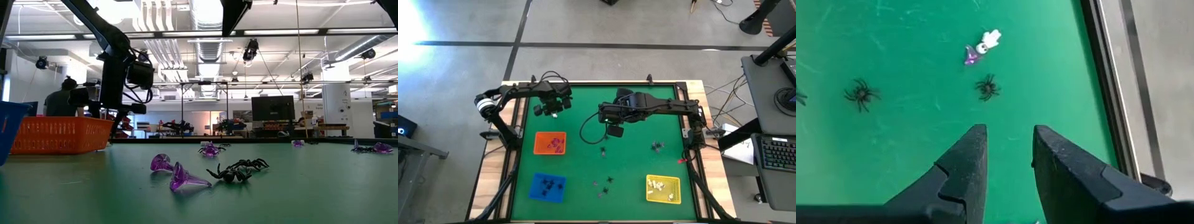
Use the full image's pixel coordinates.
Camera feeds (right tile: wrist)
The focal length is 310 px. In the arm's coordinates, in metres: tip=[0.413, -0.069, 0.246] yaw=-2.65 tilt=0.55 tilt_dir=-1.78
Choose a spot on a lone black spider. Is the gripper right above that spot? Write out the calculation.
Lone black spider: pixel (989, 87)
Where the gripper would land: (914, 117)
Error right in the picture ≈ 0.090 m
Error up in the picture ≈ 0.035 m
Picture right, in the arm's axes = (cos(yaw), sin(yaw)) = (cos(-2.65), sin(-2.65)) = (-0.882, -0.472)
Picture up, in the arm's axes = (-sin(yaw), cos(yaw)) = (0.472, -0.882)
Move = error right * picture right + error up * picture up = 0.090 * (-0.882, -0.472) + 0.035 * (0.472, -0.882) = (-0.063, -0.073) m
New position = tip + move = (0.413, -0.069) + (-0.063, -0.073) = (0.350, -0.142) m
Length of the move = sqrt((-0.063)^2 + (-0.073)^2) = 0.096 m
Lined up (within 0.02 m)? 0.096 >= 0.02, so no
